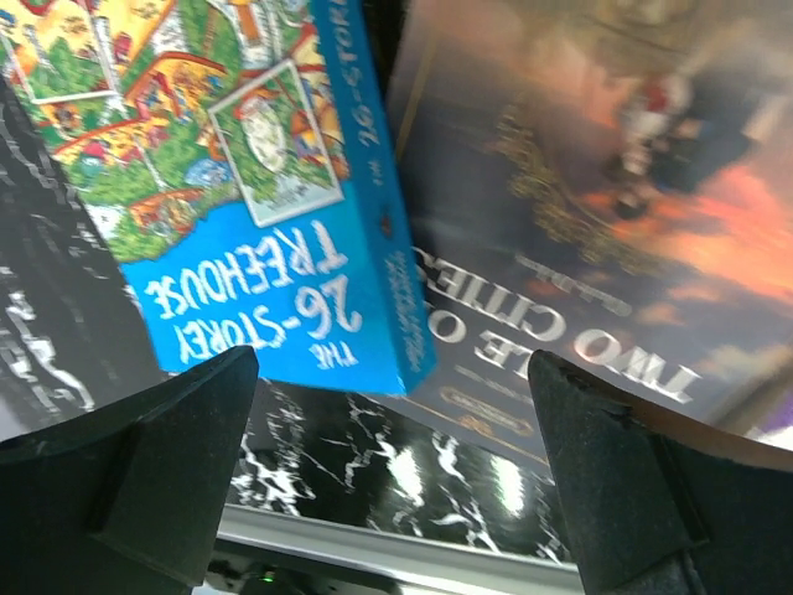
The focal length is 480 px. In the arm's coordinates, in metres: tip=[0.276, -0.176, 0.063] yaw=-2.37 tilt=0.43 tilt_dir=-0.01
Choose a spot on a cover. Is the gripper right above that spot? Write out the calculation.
Cover: at (213, 129)
Where the gripper would land: (394, 360)
Error right in the picture ≈ -0.065 m
Error up in the picture ≈ 0.061 m
Picture right, in the arm's axes = (cos(yaw), sin(yaw)) = (cos(-2.37), sin(-2.37)) = (-0.717, -0.697)
Picture up, in the arm's axes = (-sin(yaw), cos(yaw)) = (0.697, -0.717)
Move = error right * picture right + error up * picture up = -0.065 * (-0.717, -0.697) + 0.061 * (0.697, -0.717) = (0.089, 0.002) m
Goal = tip + move = (0.276, -0.176) + (0.089, 0.002) = (0.365, -0.174) m
Length of the move = sqrt(0.089^2 + 0.002^2) = 0.089 m
Lined up (within 0.02 m)? 0.089 >= 0.02, so no
